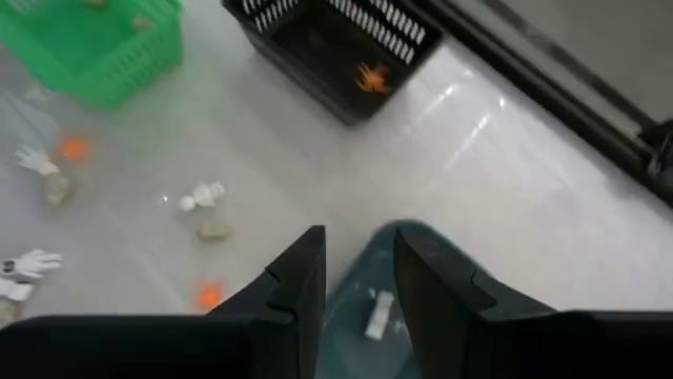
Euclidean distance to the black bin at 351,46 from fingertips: 27.1 cm
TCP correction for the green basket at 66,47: left by 25.2 cm and up by 6.7 cm
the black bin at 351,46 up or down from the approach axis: up
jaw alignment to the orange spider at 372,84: right by 2.5 cm and up by 3.4 cm
